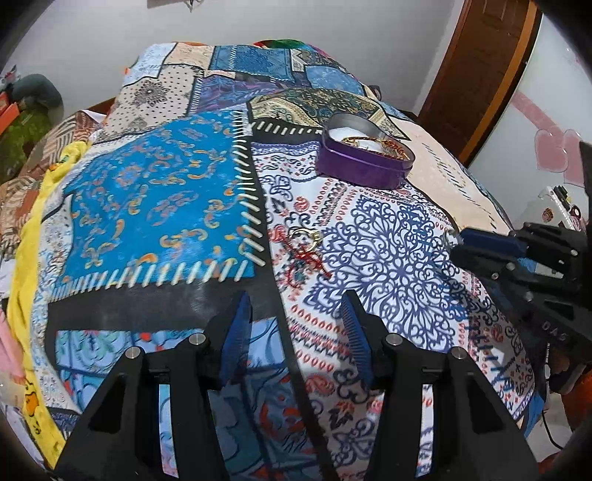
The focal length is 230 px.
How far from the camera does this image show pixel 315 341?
0.406ft

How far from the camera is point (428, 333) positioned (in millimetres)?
122

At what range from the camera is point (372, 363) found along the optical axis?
64 mm

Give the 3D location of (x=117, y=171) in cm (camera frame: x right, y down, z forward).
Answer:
(-18.7, -7.1, 17.6)

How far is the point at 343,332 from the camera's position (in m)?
0.127

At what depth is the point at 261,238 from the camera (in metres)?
0.157

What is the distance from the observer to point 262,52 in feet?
1.843

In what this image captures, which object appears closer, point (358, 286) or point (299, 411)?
point (299, 411)

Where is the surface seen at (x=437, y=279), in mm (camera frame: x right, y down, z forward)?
(108, 31, 149)

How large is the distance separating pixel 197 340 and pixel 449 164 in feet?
1.245

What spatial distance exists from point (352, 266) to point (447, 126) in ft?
6.899

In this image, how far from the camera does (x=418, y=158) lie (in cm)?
26.7

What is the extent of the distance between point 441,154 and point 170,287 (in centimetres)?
39.3

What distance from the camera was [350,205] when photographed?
18.2 cm

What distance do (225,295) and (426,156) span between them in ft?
1.022

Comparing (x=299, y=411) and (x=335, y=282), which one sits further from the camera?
(x=335, y=282)

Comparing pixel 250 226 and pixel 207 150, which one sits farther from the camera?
pixel 207 150

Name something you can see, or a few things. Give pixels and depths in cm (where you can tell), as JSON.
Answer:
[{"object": "purple heart-shaped tin box", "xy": [364, 163], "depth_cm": 18.1}, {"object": "small gold ring", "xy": [305, 235]}, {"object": "patchwork bedspread", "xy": [155, 207], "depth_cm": 14.3}]
